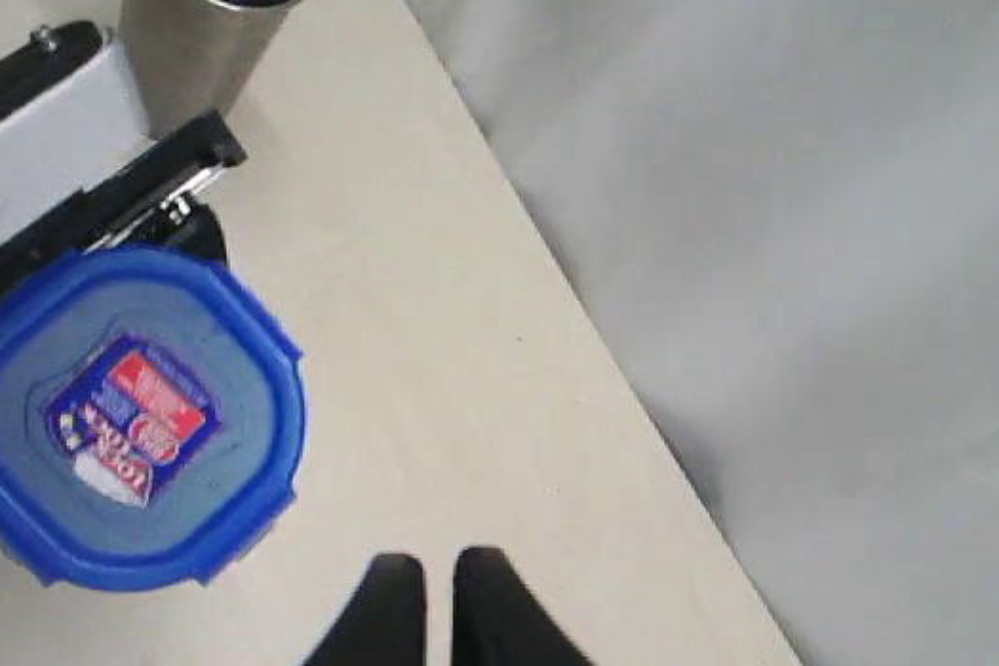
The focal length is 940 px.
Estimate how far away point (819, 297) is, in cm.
47.8
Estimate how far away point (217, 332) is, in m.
0.222
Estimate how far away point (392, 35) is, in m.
0.618
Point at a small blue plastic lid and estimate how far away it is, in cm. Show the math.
Position in the image: (130, 400)
Opposite edges: (128, 248), (128, 590)
Apparent size = 590 - 248 = 342 px
Real size ≈ 7.9 cm
Distance from the camera = focal length * real size / apparent size = 940 * 7.9 / 342 = 21.7 cm
